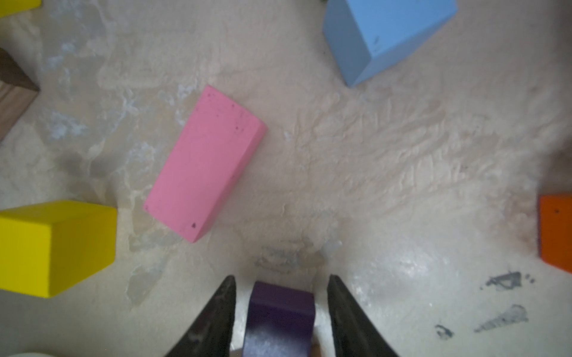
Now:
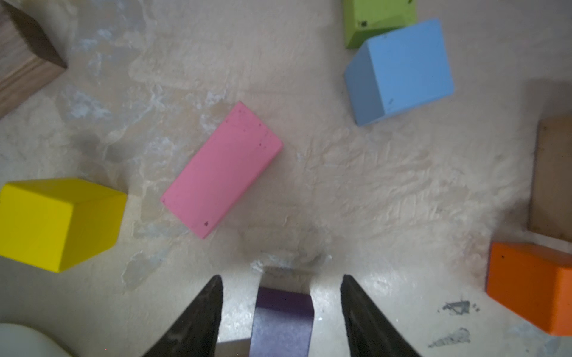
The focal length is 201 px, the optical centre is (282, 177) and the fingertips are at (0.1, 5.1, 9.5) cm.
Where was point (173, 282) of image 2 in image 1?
[176, 292]
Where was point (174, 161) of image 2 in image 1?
[156, 166]
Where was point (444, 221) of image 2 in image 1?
[472, 180]
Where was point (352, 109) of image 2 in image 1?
[339, 69]
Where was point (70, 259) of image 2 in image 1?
[61, 282]
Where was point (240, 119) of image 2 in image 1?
[210, 103]
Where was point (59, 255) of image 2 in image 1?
[46, 279]
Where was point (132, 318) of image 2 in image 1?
[142, 335]
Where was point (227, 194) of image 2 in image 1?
[210, 189]
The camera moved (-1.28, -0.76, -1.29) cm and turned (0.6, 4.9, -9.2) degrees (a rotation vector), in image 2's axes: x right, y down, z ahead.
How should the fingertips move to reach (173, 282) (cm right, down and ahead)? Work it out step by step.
Match in image 1: (176, 292)
Lens distortion: small
Without the rotation = (176, 292) rotated by (-0.6, -4.9, 9.2) degrees = (134, 280)
Parallax in x = 134 − 173 = -39 px
Pixels from centre = 134 − 282 = -148 px
Depth = (focal length × move right − pixels from centre × move ahead) / parallax = (201 × (-1.28) − (-148) × (-1.29)) / (-39) = (-257.28 − 190.92) / (-39) = -448.2 / (-39) = 11.5 cm
Right of the camera ≈ -6.3 cm
Down from the camera ≈ 5.7 cm
From the fingertips = (right, down, depth) − fingertips = (-6.3, 5.7, 11.5) − (0.1, 5.1, 9.5) = (-6.4, 0.6, 2.0) cm
Would closing now pinch that exact spot? no
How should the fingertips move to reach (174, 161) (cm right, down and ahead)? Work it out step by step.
Match in image 1: (156, 166)
Lens distortion: small
Without the rotation = (156, 166) rotated by (-0.6, -4.9, 9.2) degrees = (134, 145)
Parallax in x = 134 − 174 = -40 px
Pixels from centre = 134 − 282 = -148 px
Depth = (focal length × move right − pixels from centre × move ahead) / parallax = (201 × (-1.28) − (-148) × (-1.29)) / (-40) = (-257.28 − 190.92) / (-40) = -448.2 / (-40) = 11.2 cm
Right of the camera = (x − centre x) × depth / focal length = (174 − 282) × 11.2 / 201 = -6.0 cm
Down from the camera = (y − centre y) × depth / focal length = (161 − 177) × 11.2 / 201 = -0.9 cm
From the fingertips = (right, down, depth) − fingertips = (-6.0, -0.9, 11.2) − (0.1, 5.1, 9.5) = (-6.1, -6.0, 1.7) cm
Would closing now pinch that exact spot? no
